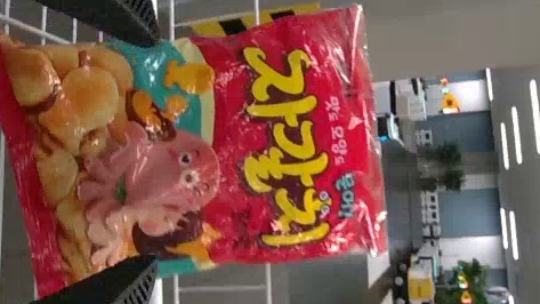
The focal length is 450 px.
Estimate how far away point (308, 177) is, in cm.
27.7
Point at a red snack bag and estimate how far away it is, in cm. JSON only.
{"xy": [198, 153], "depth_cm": 25.4}
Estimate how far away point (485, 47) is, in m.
1.719
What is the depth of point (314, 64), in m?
0.287
